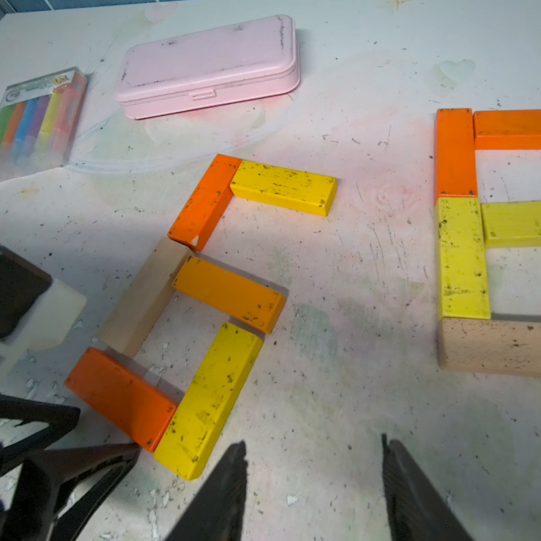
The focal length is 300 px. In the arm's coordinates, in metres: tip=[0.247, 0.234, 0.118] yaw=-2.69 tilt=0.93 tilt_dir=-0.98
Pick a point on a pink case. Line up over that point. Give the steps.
Pink case: pixel (207, 60)
Where the gripper would land: (339, 447)
Gap right in the image ~ -0.122 m
Gap up in the image ~ 0.338 m
Image right, in the arm's axes = (cos(yaw), sin(yaw)) = (cos(-2.69), sin(-2.69)) = (-0.900, -0.436)
Image up, in the arm's axes = (-sin(yaw), cos(yaw)) = (0.436, -0.900)
Move = gap right * image right + gap up * image up = -0.122 * (-0.900, -0.436) + 0.338 * (0.436, -0.900) = (0.257, -0.251) m
Target = tip + move = (0.247, 0.234) + (0.257, -0.251) = (0.504, -0.017) m
Distance to move = sqrt(0.257**2 + (-0.251)**2) = 0.359 m
Lined up before the move (within 0.02 m)? 0.359 >= 0.02, so no
